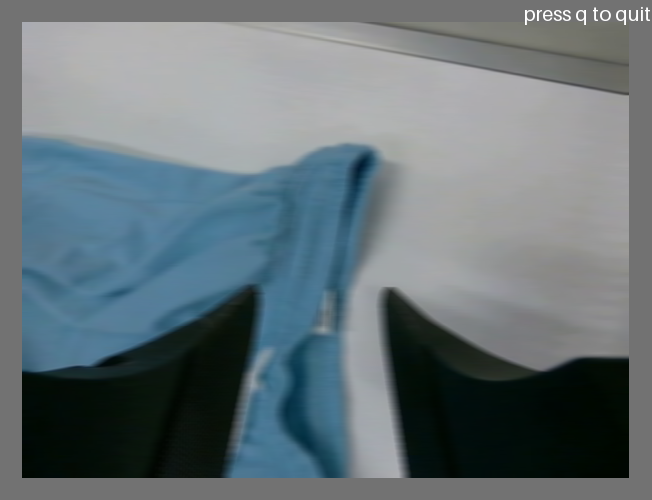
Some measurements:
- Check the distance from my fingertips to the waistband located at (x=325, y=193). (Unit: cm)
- about 12.3 centimeters
